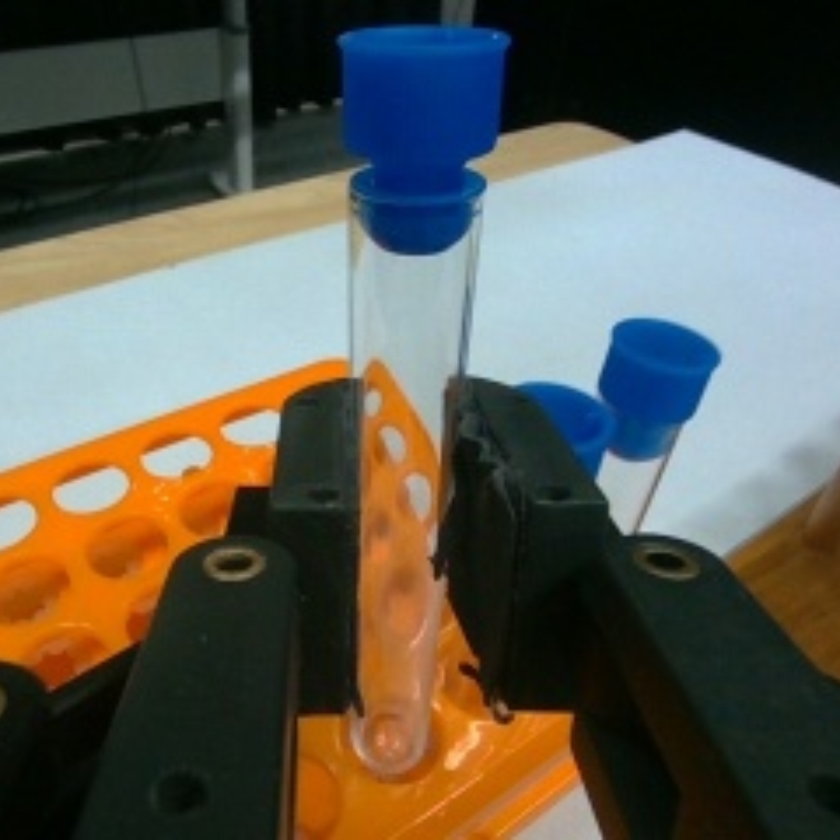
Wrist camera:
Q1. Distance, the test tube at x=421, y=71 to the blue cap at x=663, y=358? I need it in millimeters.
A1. Approximately 74 mm

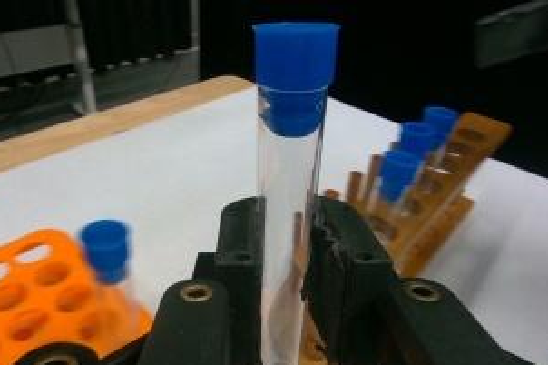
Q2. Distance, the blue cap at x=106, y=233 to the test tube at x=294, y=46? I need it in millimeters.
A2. Approximately 97 mm

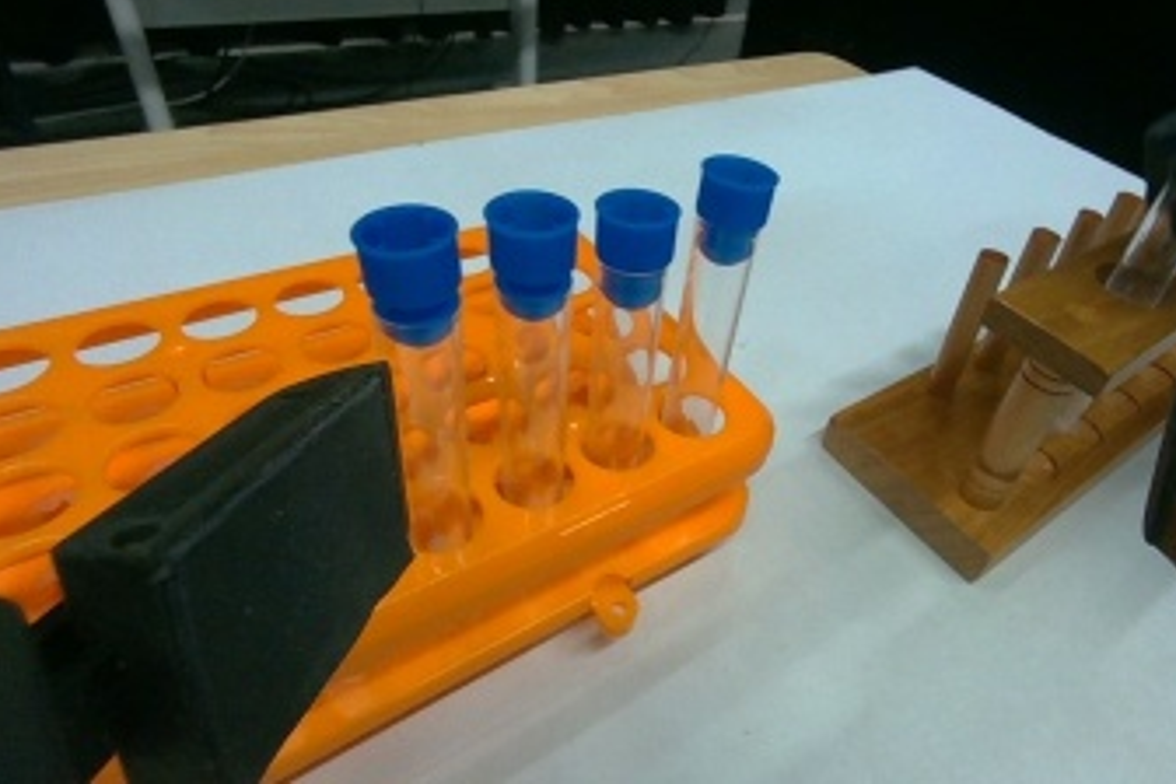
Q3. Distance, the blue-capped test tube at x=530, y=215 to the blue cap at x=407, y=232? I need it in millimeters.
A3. Approximately 21 mm

